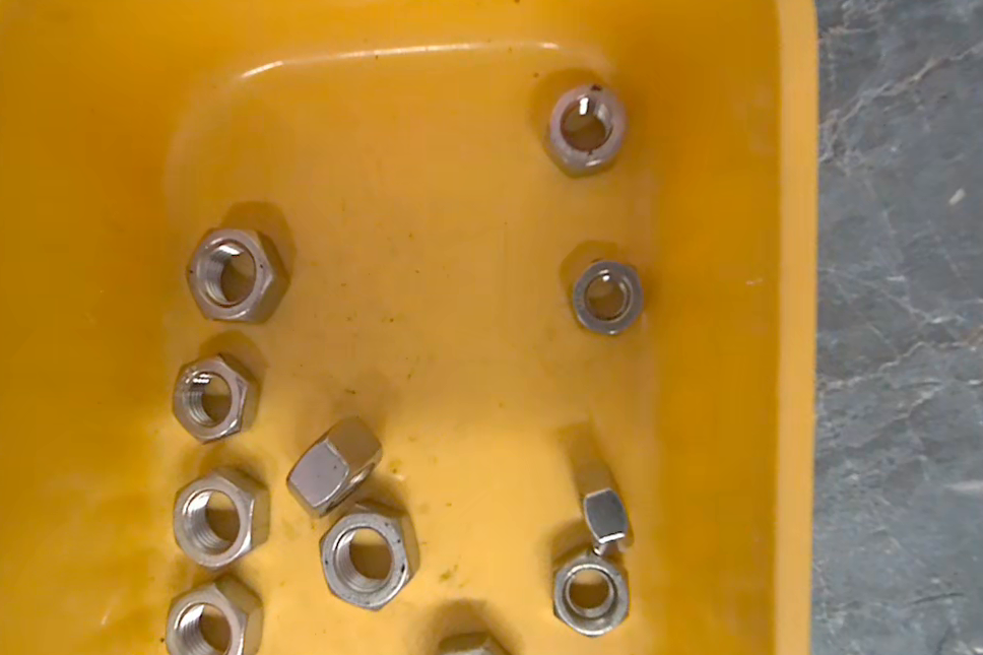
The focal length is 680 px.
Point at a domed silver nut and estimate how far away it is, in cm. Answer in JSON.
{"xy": [214, 621], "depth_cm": 19.7}
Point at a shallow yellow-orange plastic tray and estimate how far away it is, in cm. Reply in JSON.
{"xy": [288, 16], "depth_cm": 17.8}
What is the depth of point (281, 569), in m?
0.195
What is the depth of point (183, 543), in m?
0.189
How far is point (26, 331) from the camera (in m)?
0.153
